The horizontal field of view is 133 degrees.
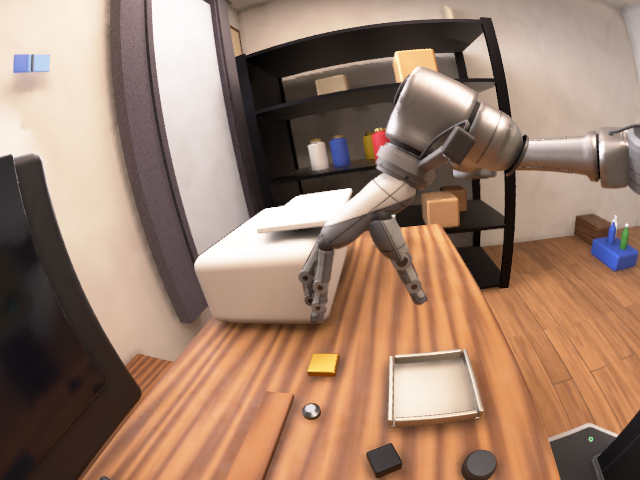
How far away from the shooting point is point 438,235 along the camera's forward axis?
908mm

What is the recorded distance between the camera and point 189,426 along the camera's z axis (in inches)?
13.49

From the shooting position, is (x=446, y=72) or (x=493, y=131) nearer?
(x=493, y=131)

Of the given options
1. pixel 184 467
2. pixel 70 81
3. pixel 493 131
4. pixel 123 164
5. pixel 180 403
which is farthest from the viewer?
pixel 123 164

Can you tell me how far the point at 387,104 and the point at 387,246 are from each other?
223.6 centimetres

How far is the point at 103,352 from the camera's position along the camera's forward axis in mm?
223

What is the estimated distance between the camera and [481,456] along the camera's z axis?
0.212m

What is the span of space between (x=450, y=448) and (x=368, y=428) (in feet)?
0.386

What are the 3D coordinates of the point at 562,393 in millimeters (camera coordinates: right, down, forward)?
(1127, 713, 779)

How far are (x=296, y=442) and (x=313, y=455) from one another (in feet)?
0.111

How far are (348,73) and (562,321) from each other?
247.0 centimetres

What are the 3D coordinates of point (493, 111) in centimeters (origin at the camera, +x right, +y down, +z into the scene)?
(16.6, -12.3, 20.8)

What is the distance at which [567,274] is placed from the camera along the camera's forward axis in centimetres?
155.9

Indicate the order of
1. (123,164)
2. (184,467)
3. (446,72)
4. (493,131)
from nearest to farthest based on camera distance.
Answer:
1. (493,131)
2. (184,467)
3. (123,164)
4. (446,72)

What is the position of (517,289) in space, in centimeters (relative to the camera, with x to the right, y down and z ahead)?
(143.1, 35.9, 161.8)

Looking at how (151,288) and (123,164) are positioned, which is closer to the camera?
(123,164)

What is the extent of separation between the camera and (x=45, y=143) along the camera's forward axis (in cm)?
59.2

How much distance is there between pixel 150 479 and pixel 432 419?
1.353 feet

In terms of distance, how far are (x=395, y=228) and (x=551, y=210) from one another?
2.896m

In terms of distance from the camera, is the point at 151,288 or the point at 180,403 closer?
the point at 180,403

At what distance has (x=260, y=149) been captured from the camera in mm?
1685

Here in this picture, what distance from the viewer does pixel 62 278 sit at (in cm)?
18.9

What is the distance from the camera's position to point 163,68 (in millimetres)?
1100
